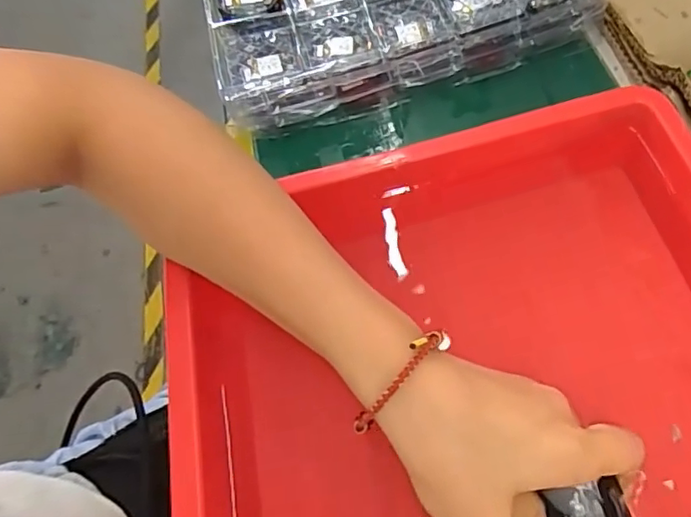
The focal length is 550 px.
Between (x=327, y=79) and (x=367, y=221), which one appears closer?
(x=367, y=221)

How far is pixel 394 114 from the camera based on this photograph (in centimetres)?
42.5

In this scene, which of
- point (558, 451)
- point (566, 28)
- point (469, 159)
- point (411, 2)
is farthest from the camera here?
point (411, 2)

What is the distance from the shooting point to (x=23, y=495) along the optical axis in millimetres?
391

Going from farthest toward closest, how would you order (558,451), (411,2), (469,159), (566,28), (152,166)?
(411,2), (566,28), (469,159), (152,166), (558,451)

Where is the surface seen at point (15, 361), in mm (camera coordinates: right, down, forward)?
(-634, 191, 1272)

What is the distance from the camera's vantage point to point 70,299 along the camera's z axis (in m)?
1.334

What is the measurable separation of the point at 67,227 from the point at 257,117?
115.4 centimetres

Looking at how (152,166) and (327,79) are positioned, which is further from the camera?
(327,79)

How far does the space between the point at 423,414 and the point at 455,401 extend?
13 millimetres

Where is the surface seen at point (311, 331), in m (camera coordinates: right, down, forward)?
(-0.011, 0.029, 0.243)

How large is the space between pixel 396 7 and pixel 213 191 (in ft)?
0.831

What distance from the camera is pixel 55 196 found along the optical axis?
4.730ft

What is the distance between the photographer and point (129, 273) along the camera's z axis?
4.349 feet

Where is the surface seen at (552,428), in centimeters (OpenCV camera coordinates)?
(8.6, 6.9, 22.7)

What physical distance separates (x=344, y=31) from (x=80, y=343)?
1058 millimetres

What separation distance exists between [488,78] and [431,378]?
0.277 metres

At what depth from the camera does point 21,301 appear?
1.348 metres

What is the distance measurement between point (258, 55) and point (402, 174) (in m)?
0.191

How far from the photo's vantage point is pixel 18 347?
1.292 meters

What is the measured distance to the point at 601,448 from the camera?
23.1 cm

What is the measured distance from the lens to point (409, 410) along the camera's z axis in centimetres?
22.2

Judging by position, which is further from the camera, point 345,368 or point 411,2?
point 411,2
